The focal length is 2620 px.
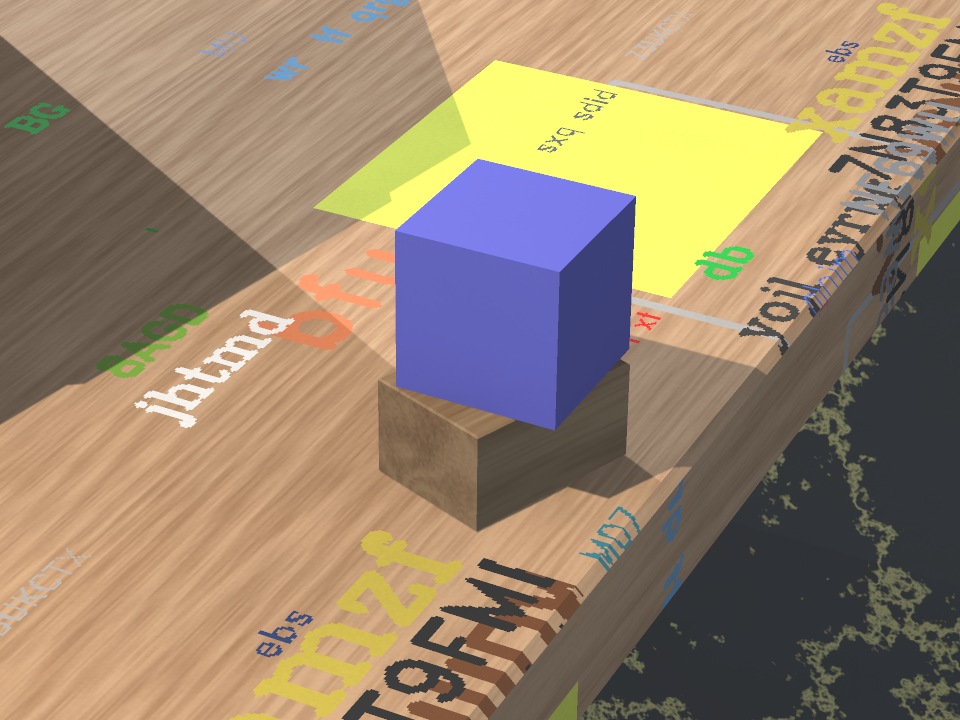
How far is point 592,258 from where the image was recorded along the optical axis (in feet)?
1.50

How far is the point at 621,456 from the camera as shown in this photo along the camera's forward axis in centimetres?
49.0

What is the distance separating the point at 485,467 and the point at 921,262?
18.4cm

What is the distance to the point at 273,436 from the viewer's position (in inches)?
19.48

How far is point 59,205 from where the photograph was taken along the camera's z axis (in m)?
0.57

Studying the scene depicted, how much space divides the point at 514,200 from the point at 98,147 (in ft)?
0.54

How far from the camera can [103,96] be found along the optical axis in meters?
0.62

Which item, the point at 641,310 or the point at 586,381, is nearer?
the point at 586,381

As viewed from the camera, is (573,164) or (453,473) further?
(573,164)

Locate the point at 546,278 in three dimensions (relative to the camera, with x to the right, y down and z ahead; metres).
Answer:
(0.011, -0.014, 0.445)

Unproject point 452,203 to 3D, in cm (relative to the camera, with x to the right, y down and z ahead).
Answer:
(-0.5, -2.8, 46.5)

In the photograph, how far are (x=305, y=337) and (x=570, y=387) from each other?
8.3 cm

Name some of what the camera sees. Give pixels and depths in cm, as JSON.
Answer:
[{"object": "block", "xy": [514, 292], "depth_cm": 45.0}]

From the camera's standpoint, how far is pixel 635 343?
20.70 inches

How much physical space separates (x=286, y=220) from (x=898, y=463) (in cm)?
44.8

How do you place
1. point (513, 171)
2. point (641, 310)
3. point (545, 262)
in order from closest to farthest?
point (545, 262)
point (513, 171)
point (641, 310)

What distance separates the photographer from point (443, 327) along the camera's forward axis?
18.14 inches

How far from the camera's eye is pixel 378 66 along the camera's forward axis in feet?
2.10
